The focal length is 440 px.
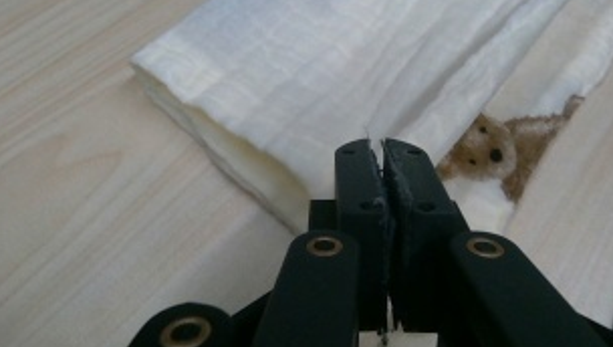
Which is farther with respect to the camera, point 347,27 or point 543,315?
point 347,27

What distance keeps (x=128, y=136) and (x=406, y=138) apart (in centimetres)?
10.2

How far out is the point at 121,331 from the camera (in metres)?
0.139

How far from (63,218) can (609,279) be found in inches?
7.23

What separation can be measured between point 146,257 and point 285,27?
0.101 meters

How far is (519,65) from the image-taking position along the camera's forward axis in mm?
173

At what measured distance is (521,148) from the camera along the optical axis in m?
0.156

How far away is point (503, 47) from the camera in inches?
6.67

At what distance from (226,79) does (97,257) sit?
7.5 centimetres

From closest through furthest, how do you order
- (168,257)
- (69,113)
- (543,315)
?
1. (543,315)
2. (168,257)
3. (69,113)

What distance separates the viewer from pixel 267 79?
167 mm

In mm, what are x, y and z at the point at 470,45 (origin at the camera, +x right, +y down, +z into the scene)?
(67, -52, 172)

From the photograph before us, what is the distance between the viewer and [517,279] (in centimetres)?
6.4

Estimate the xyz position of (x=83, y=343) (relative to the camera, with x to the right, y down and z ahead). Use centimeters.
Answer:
(-6.6, 5.1, 13.9)

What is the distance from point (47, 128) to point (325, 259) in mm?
143

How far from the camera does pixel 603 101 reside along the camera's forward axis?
165 mm

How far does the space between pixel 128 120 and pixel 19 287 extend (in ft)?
0.213

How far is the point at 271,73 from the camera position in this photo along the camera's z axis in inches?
6.63

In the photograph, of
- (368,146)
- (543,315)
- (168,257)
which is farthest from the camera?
(168,257)

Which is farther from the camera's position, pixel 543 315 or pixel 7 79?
pixel 7 79

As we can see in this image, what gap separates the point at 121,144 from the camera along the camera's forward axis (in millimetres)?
165

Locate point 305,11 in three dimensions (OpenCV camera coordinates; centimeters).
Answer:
(0.0, -6.8, 18.1)

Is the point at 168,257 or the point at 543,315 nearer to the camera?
the point at 543,315
